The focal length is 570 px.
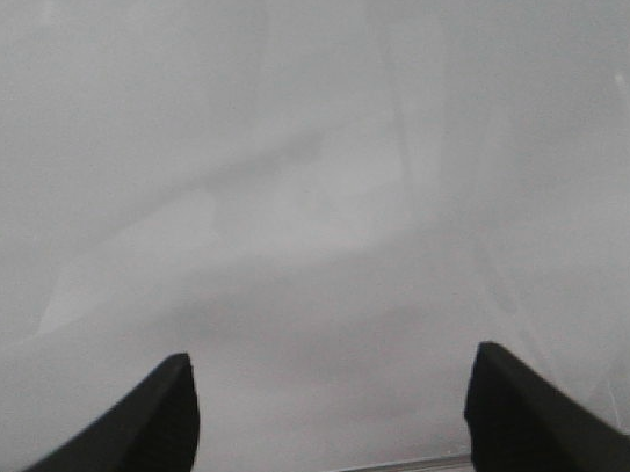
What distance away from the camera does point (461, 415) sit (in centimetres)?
24.8

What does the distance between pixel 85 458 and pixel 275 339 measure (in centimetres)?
17.4

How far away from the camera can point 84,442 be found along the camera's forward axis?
0.273ft

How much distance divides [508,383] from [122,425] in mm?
62

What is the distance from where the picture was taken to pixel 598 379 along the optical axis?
0.757 ft

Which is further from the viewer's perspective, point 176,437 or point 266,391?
point 266,391

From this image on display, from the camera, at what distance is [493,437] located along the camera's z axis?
0.333 ft

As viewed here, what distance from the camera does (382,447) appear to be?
10.44 inches

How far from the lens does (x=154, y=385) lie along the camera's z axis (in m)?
0.099

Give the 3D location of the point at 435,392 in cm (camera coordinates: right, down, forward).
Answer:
(5.2, 6.8, 24.5)

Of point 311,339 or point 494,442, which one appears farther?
point 311,339

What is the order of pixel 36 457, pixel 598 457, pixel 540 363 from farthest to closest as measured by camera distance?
pixel 36 457
pixel 540 363
pixel 598 457

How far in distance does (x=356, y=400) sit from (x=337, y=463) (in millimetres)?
41

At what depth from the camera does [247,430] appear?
0.272 m

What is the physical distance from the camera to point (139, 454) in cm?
8.6

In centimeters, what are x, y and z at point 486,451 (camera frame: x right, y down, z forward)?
(3.2, 4.0, 10.5)
